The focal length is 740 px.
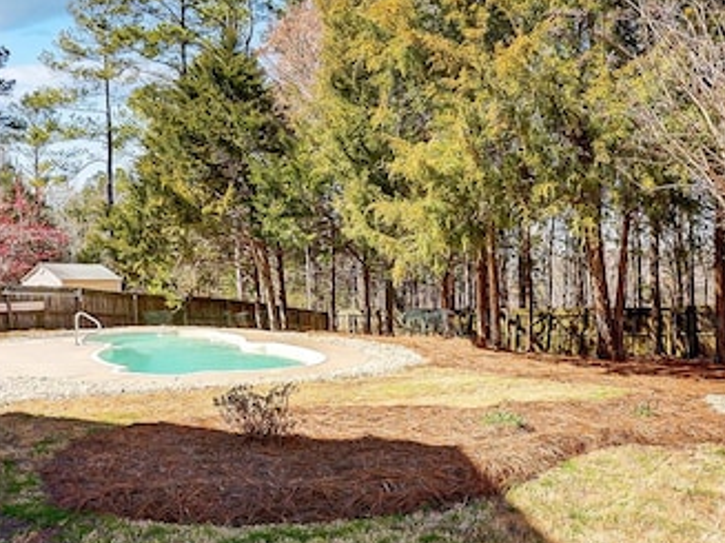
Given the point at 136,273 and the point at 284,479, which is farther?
the point at 136,273

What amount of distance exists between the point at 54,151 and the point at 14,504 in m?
24.1

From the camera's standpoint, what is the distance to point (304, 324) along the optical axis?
75.9 ft

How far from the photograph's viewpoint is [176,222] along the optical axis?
1978 cm

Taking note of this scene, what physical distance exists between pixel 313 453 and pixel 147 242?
51.8 feet

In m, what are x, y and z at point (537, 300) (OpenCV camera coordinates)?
(5.65, 0.93, 23.84)

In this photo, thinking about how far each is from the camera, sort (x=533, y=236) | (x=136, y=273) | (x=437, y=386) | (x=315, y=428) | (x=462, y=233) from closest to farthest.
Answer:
(x=315, y=428) < (x=437, y=386) < (x=462, y=233) < (x=533, y=236) < (x=136, y=273)

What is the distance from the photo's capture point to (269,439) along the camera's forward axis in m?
6.23

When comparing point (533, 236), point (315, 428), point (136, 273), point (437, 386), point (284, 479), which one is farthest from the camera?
point (136, 273)

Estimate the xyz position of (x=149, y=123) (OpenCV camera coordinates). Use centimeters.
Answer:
(-639, -447, 2230)

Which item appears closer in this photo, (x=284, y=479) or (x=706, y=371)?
(x=284, y=479)

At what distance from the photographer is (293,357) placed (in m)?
13.4

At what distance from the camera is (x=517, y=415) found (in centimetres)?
694

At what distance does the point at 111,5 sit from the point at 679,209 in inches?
709

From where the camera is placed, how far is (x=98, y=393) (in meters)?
9.20

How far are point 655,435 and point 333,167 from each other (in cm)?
1048

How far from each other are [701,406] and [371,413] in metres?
3.30

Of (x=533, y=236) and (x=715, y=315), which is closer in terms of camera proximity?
(x=715, y=315)

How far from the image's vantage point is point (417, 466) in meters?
5.35

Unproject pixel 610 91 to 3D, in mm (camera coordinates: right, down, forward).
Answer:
(3420, -2473, 10149)

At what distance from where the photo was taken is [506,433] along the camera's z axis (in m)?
6.27

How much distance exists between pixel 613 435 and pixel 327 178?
1178 centimetres

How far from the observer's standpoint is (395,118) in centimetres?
1417
